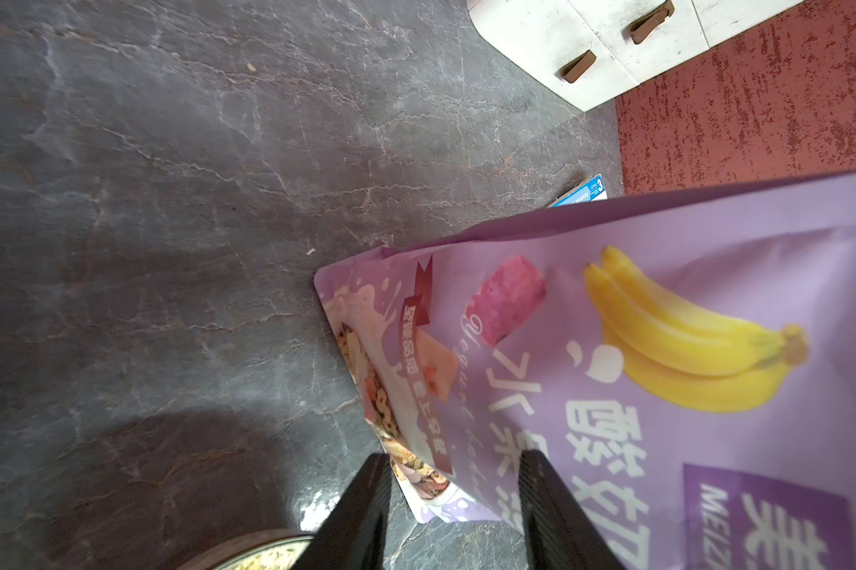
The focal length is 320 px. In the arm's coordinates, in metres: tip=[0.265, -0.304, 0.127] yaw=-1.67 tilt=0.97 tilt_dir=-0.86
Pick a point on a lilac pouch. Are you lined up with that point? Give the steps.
Lilac pouch: pixel (696, 237)
Going straight down, the gripper lands at: (304, 411)
Error right in the picture ≈ 0.008 m
Error up in the picture ≈ 0.054 m
Picture right, in the arm's axes = (cos(yaw), sin(yaw)) = (cos(-1.67), sin(-1.67)) = (-0.099, -0.995)
Picture up, in the arm's axes = (-sin(yaw), cos(yaw)) = (0.995, -0.099)
Move = error right × picture right + error up × picture up = 0.008 × (-0.099, -0.995) + 0.054 × (0.995, -0.099) = (0.053, -0.013) m
Target = tip + move = (0.265, -0.304) + (0.053, -0.013) = (0.318, -0.317) m
Length of the move = √(0.053² + (-0.013)²) = 0.055 m
Lined up (within 0.02 m)? 0.055 ≥ 0.02, so no
